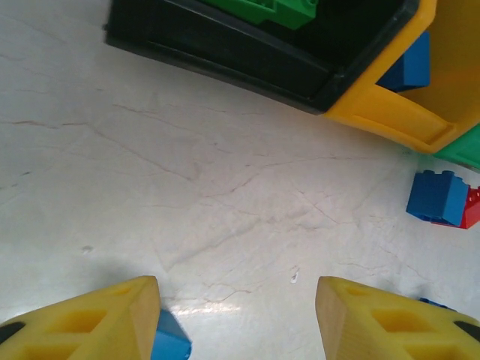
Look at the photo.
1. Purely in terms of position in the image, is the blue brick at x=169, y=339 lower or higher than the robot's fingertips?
The blue brick at x=169, y=339 is lower in the image.
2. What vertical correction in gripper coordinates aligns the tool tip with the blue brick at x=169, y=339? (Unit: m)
The up/down offset of the blue brick at x=169, y=339 from the tool axis, in the gripper's frame, is 0.050 m down.
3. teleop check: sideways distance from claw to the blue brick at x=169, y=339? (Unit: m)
For the blue brick at x=169, y=339: 0.031 m to the left.
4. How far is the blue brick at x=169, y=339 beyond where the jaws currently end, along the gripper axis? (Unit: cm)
About 2.0 cm, forward only.
